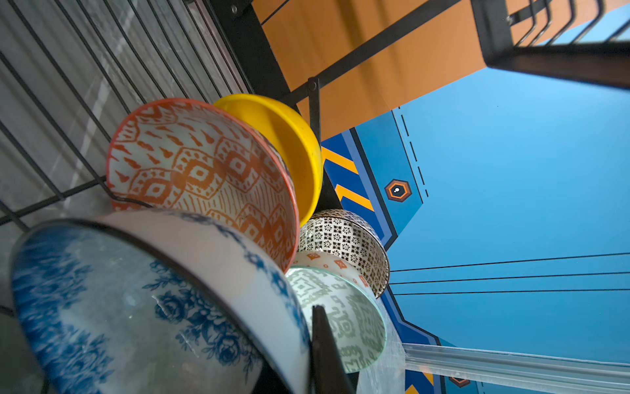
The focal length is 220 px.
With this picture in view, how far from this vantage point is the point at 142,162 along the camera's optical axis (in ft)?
0.445

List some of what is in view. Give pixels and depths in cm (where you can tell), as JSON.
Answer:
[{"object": "glossy blue-white floral bowl", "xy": [136, 307]}, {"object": "smooth plain yellow bowl", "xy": [289, 143], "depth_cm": 15.5}, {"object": "dark-white fine-patterned bowl", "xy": [344, 239], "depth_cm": 23.1}, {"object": "orange-white geometric bowl", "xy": [204, 177], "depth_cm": 15.8}, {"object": "pale green patterned bowl", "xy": [341, 307], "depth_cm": 22.8}]

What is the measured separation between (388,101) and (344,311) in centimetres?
28.9

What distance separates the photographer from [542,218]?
13.60 inches

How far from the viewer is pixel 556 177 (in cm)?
31.5

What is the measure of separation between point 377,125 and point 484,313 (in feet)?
1.463

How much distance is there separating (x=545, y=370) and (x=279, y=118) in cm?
70.9

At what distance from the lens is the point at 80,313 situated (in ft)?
0.307

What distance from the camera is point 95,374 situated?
97 millimetres

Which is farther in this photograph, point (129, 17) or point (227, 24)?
point (227, 24)

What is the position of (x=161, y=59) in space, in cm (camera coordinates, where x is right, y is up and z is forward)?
(-12.8, 10.8, 19.5)

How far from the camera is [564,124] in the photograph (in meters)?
0.286

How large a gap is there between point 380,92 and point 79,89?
1.123 feet

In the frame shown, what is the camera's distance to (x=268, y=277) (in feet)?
0.222

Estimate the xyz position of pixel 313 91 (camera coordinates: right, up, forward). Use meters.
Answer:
(0.006, 0.094, 0.224)

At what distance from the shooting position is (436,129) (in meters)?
0.342

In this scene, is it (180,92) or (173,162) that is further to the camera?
(180,92)

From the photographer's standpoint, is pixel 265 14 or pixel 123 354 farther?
pixel 265 14
